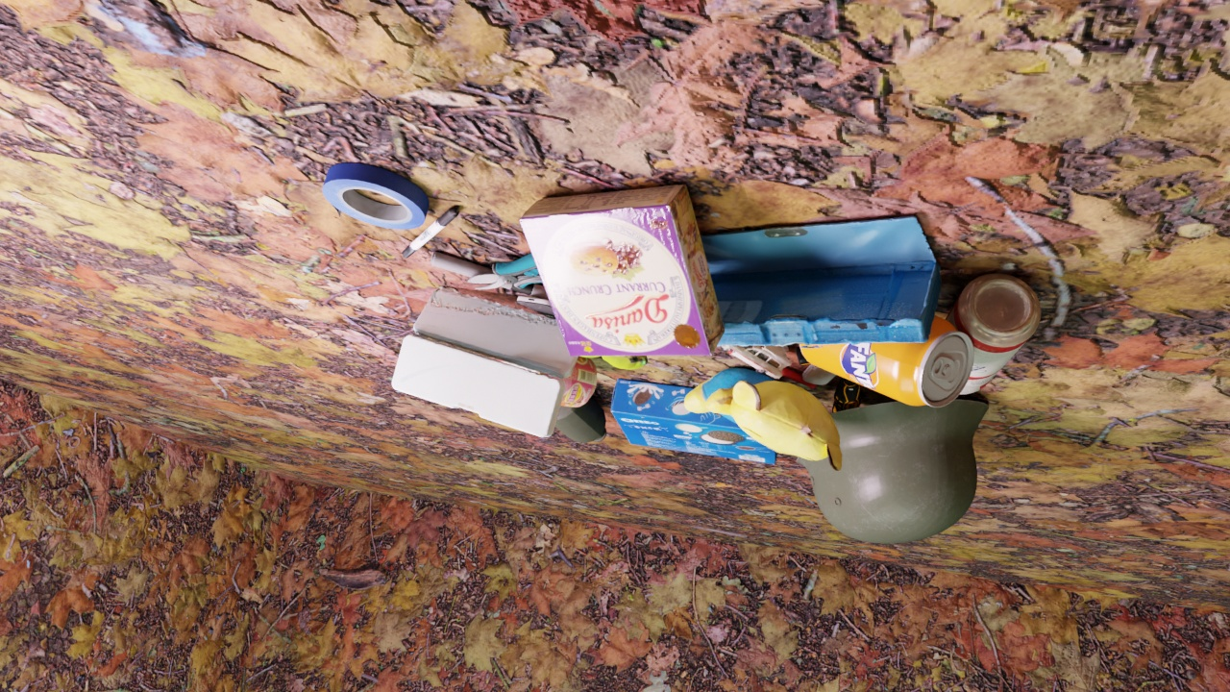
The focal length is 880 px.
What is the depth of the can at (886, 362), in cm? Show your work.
Edges: (811, 364), (964, 332)
Actual span ≈ 14.0 cm
Span in pixels = √((964 − 811)² + (364 − 332)²) = 156 px
Depth = focal length × actual span ÷ span in pixels = 880 × 14.0 ÷ 156 = 79.0 cm
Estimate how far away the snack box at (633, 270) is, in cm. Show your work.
Edges: (521, 217), (710, 353)
Actual span ≈ 20.1 cm
Span in pixels = √((710 − 521)² + (353 − 217)²) = 233 px
Depth = focal length × actual span ÷ span in pixels = 880 × 20.1 ÷ 233 = 75.9 cm
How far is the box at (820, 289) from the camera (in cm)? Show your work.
Edges: (715, 294), (940, 277)
Actual span ≈ 19.5 cm
Span in pixels = √((940 − 715)² + (294 − 277)²) = 226 px
Depth = focal length × actual span ÷ span in pixels = 880 × 19.5 ÷ 226 = 75.9 cm
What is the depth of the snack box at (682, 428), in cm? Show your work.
Edges: (622, 430), (775, 452)
Actual span ≈ 23.0 cm
Span in pixels = √((775 − 622)² + (452 − 430)²) = 155 px
Depth = focal length × actual span ÷ span in pixels = 880 × 23.0 ÷ 155 = 130.6 cm
